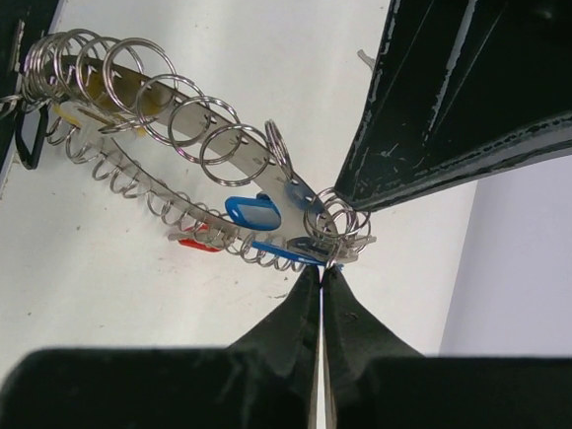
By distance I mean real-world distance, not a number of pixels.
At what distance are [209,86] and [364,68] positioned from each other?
0.664 ft

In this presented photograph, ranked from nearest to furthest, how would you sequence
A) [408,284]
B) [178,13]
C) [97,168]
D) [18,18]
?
[18,18] → [97,168] → [178,13] → [408,284]

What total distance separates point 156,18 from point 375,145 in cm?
20.4

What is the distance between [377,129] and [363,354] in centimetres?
8.0

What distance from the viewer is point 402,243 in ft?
1.85

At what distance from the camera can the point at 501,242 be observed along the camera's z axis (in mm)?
708

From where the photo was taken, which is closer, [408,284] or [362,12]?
[362,12]

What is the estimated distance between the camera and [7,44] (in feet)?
0.73

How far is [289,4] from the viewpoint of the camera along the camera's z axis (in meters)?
0.35

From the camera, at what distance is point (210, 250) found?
0.33 m

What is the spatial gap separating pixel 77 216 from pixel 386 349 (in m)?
0.23

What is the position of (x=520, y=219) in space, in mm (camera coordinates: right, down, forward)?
(403, 8, 697)

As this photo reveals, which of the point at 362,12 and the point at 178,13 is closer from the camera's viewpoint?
the point at 178,13

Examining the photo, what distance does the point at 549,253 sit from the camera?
655 millimetres

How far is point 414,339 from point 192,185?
1.568 ft

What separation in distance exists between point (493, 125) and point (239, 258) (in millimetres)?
269

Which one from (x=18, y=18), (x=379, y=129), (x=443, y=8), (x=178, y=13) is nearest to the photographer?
(x=443, y=8)

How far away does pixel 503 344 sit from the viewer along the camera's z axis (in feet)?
2.20

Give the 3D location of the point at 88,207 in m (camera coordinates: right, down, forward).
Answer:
(-0.115, -0.004, 0.259)

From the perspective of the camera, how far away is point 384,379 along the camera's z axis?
31mm

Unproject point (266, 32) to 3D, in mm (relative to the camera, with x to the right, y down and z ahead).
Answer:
(-14, -144, 340)

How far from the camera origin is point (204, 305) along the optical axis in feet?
1.08

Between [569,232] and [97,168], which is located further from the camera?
[569,232]
